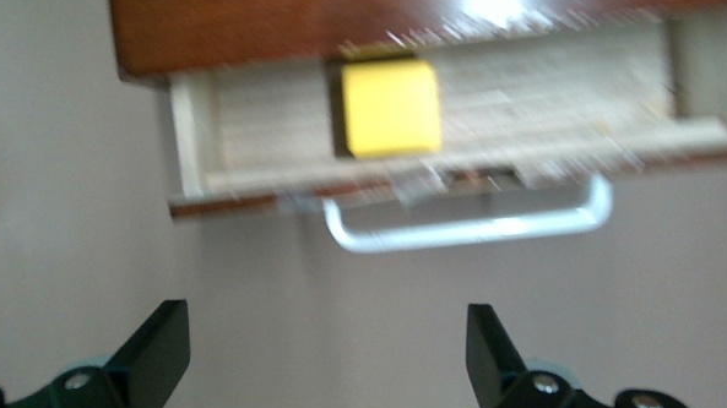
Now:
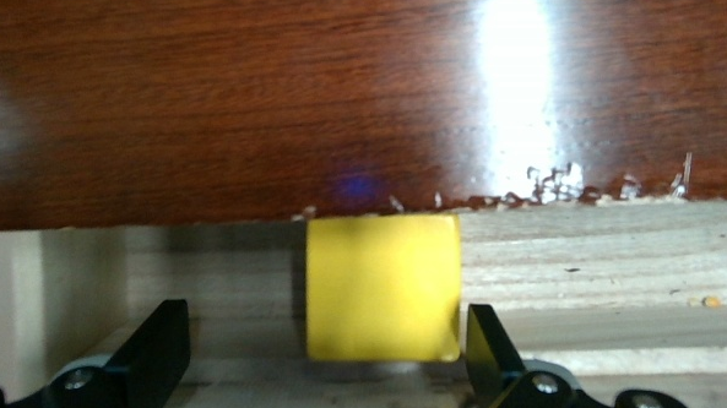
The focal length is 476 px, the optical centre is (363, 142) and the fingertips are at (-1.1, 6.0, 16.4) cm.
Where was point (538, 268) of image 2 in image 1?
[487, 111]
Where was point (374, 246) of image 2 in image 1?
[387, 84]
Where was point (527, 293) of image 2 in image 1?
[481, 127]
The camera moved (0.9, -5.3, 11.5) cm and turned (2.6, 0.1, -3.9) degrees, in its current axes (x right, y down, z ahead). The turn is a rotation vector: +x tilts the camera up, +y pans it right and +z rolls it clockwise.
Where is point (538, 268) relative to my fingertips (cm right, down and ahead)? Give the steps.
Same point in image 1: (487, 111)
Lens distortion: small
Corrected for the turn = (487, 111) rotated by (-2.6, -0.1, 3.9) degrees = (487, 141)
Parallax in y = 141 - 268 = -127 px
Pixels from centre = 141 - 142 = -1 px
Depth = (focal length * move down - pixels from centre * move ahead) / parallax = (476 * (-5.3) - (-1) * 11.5) / (-127) = (-2522.8 - (-11.5)) / (-127) = -2511.3 / (-127) = 19.8 cm
Right of the camera = (x - centre x) * depth / focal length = (538 - 363) * 19.8 / 476 = 7.3 cm
Down from the camera = (y - centre y) * depth / focal length = (268 - 142) * 19.8 / 476 = 5.2 cm
Offset = (right, down, depth) - fingertips = (7.3, 5.2, 19.8) - (-1.1, 6.0, 16.4) = (8.4, -0.8, 3.4) cm
Would the fingertips close on that exact spot? no
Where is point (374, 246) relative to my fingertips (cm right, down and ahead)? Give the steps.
Same point in image 1: (387, 84)
Lens distortion: small
Corrected for the turn = (387, 84) rotated by (-2.6, -0.1, 3.9) degrees = (389, 108)
Parallax in y = 108 - 246 = -138 px
Pixels from centre = 108 - 142 = -34 px
Depth = (focal length * move down - pixels from centre * move ahead) / parallax = (476 * (-5.3) - (-34) * 11.5) / (-138) = (-2522.8 - (-391)) / (-138) = -2131.8 / (-138) = 15.4 cm
Right of the camera = (x - centre x) * depth / focal length = (374 - 363) * 15.4 / 476 = 0.4 cm
Down from the camera = (y - centre y) * depth / focal length = (246 - 142) * 15.4 / 476 = 3.4 cm
Offset = (right, down, depth) - fingertips = (0.4, 3.4, 15.4) - (-1.1, 6.0, 16.4) = (1.5, -2.6, -1.0) cm
Would the fingertips close on that exact spot? no
